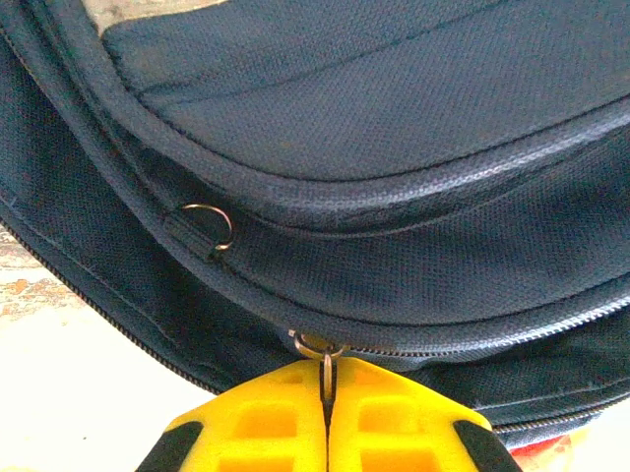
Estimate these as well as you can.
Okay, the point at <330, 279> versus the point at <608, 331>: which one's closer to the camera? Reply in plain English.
Looks like the point at <330, 279>.
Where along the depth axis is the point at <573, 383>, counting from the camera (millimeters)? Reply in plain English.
Approximately 110 mm.
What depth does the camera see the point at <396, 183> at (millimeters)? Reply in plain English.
It's roughly 71 mm from the lens.
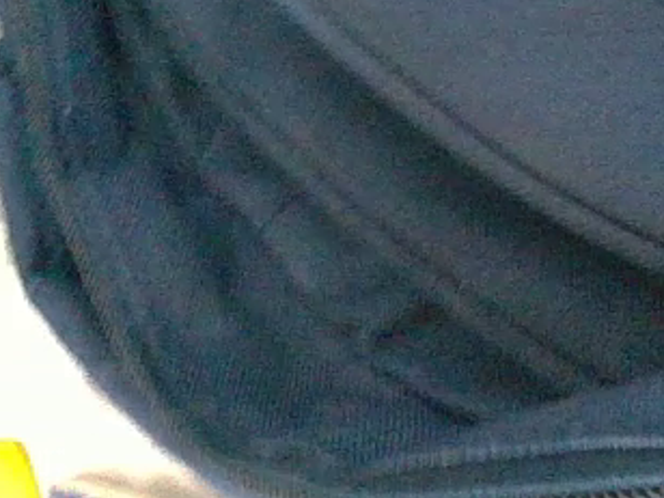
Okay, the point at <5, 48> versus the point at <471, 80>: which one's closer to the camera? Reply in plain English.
Looks like the point at <471, 80>.
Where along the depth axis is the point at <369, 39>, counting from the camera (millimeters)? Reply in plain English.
Approximately 135 mm.
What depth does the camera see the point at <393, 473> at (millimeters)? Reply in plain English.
It's roughly 123 mm from the lens.
